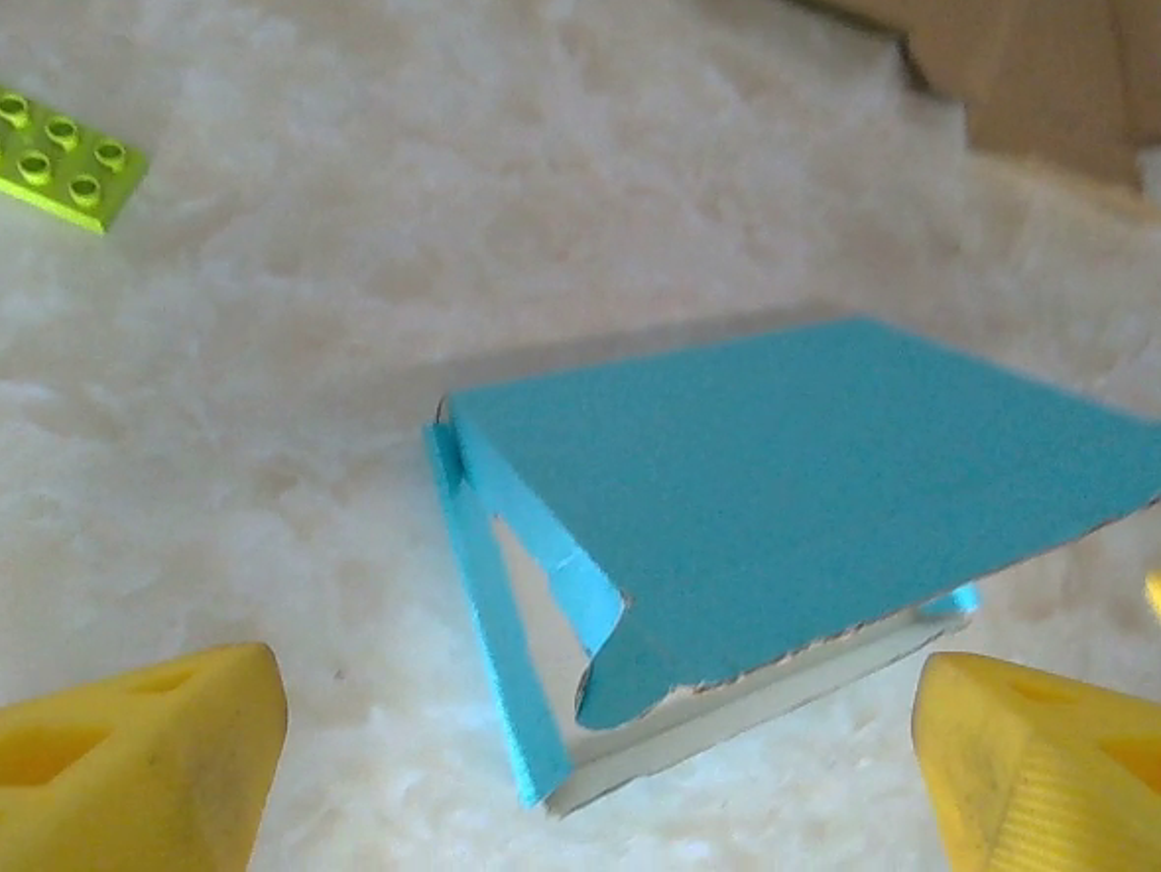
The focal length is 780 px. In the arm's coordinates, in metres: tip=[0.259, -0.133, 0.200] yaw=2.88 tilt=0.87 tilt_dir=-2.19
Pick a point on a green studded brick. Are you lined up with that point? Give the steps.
Green studded brick: at (46, 154)
Going straight down, the gripper lands at: (379, 684)
Error right in the image ≈ -0.128 m
Error up in the image ≈ 0.166 m
Image right, in the arm's axes = (cos(yaw), sin(yaw)) = (cos(2.88), sin(2.88)) = (-0.966, 0.259)
Image up, in the arm's axes = (-sin(yaw), cos(yaw)) = (-0.259, -0.966)
Move = error right × image right + error up × image up = -0.128 × (-0.966, 0.259) + 0.166 × (-0.259, -0.966) = (0.081, -0.194) m
Goal = tip + move = (0.259, -0.133) + (0.081, -0.194) = (0.340, -0.327) m
Length of the move = √(0.081² + (-0.194)²) = 0.210 m
Lined up (within 0.02 m)? 0.210 ≥ 0.02, so no
